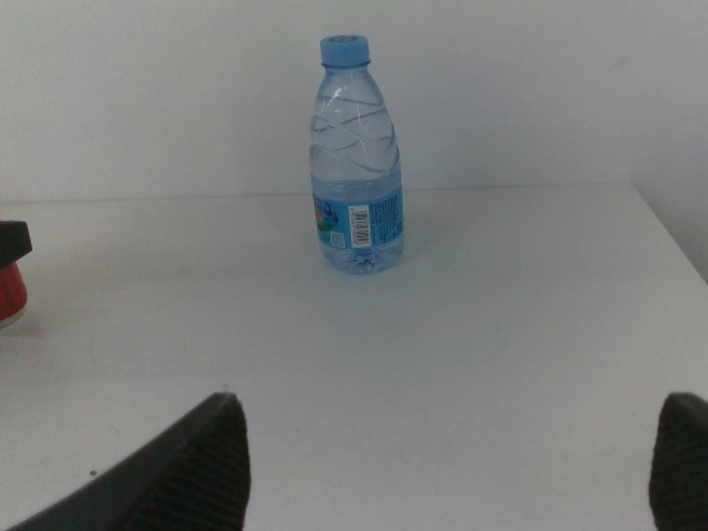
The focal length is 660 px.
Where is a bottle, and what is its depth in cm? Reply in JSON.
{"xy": [354, 154], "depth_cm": 46.2}
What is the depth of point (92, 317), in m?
0.463
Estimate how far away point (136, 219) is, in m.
0.606
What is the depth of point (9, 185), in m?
0.631
